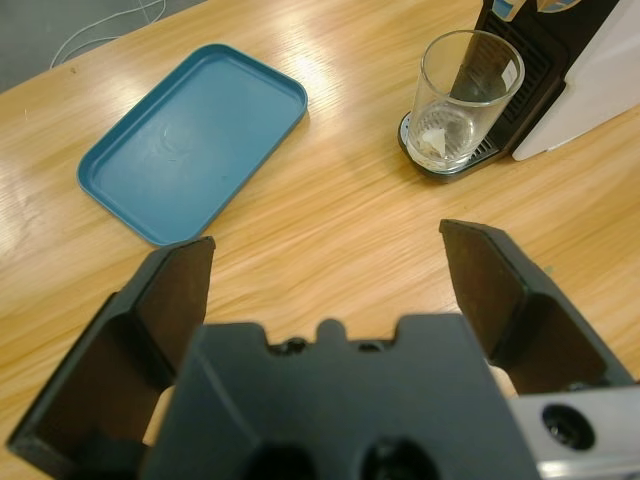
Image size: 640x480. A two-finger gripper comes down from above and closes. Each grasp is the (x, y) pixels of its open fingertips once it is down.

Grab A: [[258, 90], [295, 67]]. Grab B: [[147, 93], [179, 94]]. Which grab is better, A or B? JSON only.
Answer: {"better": "A", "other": "off_balance"}

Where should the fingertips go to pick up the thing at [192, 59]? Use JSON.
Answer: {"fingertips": [[237, 75], [258, 50]]}

